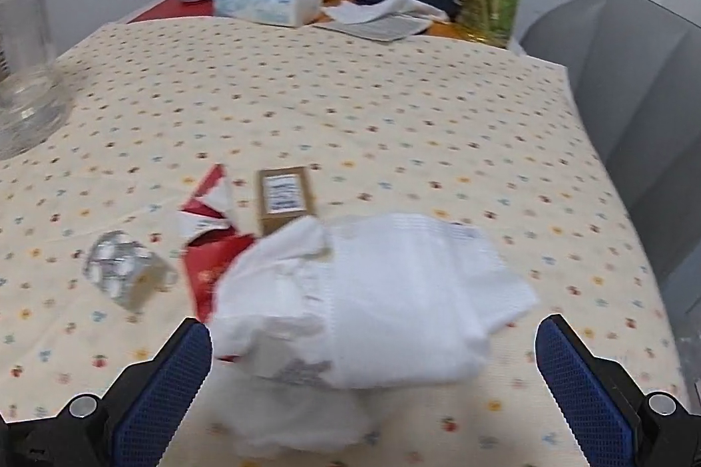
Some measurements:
To pick up the small brown box at [284, 196], how wide is it across? Roughly is fine.
=> About 31 millimeters
Estimate the true distance between the tissue box at [280, 0] and the small brown box at [284, 196]. Roughly is fine.
=> About 374 millimeters
Which has more distance from the camera: the tissue box at [280, 0] or the torn red-and-white wrapper at [214, 241]?
=> The tissue box
